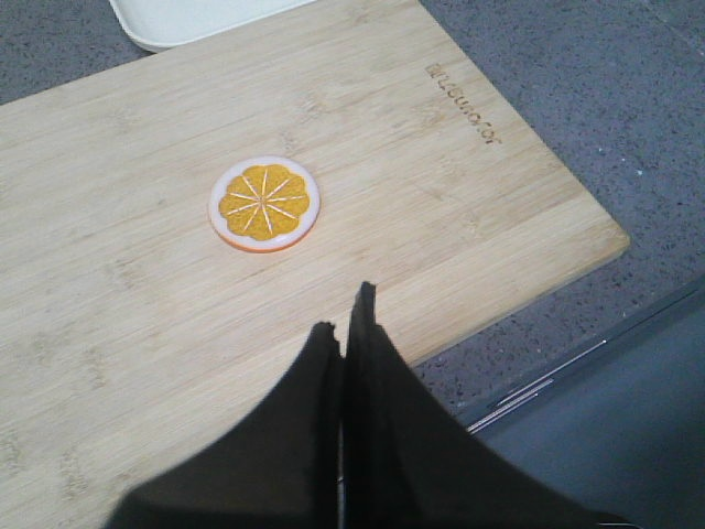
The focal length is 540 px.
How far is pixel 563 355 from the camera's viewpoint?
0.261 meters

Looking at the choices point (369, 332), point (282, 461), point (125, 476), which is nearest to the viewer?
point (282, 461)

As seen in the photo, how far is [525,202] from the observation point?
29.4 centimetres

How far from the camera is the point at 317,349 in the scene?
0.354 feet

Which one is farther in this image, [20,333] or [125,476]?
[20,333]

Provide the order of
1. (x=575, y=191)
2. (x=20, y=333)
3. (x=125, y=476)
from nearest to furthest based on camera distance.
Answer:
(x=125, y=476) < (x=20, y=333) < (x=575, y=191)

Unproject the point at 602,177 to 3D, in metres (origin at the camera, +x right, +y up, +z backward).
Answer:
(0.142, 0.035, -0.311)

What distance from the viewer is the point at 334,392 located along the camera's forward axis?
0.339 ft

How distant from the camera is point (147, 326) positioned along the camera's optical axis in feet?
0.830

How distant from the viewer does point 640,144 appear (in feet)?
1.056

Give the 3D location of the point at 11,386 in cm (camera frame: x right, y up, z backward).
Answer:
(-15.0, -6.4, -23.8)

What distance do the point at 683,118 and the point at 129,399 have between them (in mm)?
344

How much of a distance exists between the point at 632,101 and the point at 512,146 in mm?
91

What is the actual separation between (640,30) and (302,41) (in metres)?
0.230

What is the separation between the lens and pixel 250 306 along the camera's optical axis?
10.23 inches

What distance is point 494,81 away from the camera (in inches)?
13.66

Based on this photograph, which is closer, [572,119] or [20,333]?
[20,333]

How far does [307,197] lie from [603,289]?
0.159 metres

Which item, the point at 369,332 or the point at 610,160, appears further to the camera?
the point at 610,160

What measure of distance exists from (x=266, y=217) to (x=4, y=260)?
128 mm

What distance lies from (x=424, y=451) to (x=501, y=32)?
35.4 centimetres

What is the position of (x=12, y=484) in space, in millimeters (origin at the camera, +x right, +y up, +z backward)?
(-138, -99, -219)

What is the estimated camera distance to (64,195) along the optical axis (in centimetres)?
28.7
